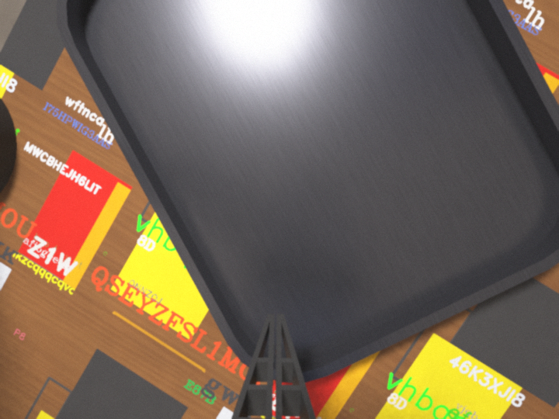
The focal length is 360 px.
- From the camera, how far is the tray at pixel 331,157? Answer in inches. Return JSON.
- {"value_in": 8.0}
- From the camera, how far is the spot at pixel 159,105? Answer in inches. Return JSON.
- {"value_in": 8.3}
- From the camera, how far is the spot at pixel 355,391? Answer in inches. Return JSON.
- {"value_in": 8.4}
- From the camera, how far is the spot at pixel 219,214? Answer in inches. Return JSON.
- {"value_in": 8.3}
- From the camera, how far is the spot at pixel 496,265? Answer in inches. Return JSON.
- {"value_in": 7.8}
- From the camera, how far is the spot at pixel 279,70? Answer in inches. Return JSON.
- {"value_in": 8.0}
